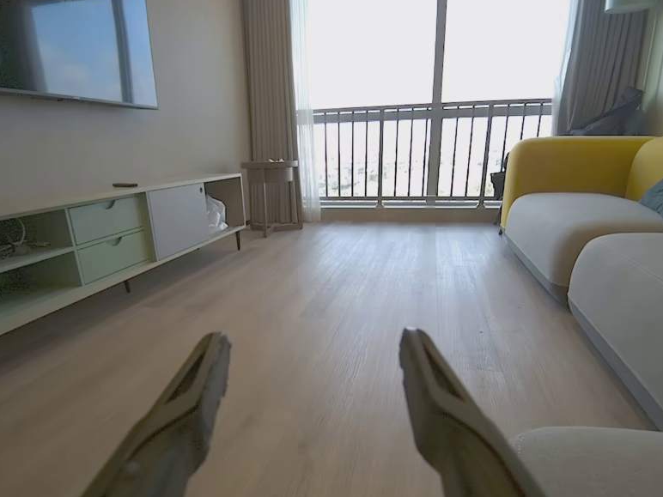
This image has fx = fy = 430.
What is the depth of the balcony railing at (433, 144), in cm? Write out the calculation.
Actual size ~ 71.4 cm
Endpoints: (432, 105), (436, 202)
Apparent size = sqrt((436 - 432)**2 + (202 - 105)**2) = 97 px
Distance from the camera = focal length * actual size / apparent size = 430 * 71.4 / 97 = 316.5 cm
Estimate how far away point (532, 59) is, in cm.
282.9
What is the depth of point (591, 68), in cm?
263.2
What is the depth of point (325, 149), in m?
3.376
